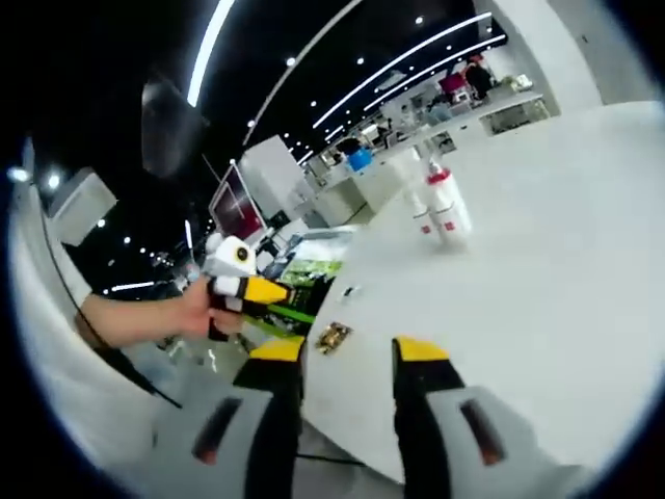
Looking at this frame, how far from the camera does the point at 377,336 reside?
29.2cm

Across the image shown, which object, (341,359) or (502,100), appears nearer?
(341,359)

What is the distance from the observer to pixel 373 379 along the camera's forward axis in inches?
9.01

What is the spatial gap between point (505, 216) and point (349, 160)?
9.967ft

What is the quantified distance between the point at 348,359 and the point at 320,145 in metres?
5.580

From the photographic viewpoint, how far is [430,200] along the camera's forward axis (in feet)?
1.080

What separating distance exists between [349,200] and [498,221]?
3654mm

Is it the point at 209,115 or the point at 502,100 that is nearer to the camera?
the point at 502,100

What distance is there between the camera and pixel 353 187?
3.942 meters

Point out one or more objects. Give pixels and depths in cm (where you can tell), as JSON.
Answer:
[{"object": "gold foil packet", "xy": [333, 335], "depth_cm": 35.1}, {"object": "green sheet", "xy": [306, 279]}, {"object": "small sachet", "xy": [350, 294], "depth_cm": 43.6}, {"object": "white table", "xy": [540, 281]}]

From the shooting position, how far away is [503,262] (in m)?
0.249

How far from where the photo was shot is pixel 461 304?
24.6 cm

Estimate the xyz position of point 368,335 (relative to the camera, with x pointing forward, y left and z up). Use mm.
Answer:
(306, -33, -138)

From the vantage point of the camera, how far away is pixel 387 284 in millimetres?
389

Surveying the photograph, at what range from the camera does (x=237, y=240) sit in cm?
30.0

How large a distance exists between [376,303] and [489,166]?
1.750 ft

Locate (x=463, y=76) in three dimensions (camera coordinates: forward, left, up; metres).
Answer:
(2.965, -2.408, 3.417)

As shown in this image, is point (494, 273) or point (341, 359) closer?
point (494, 273)
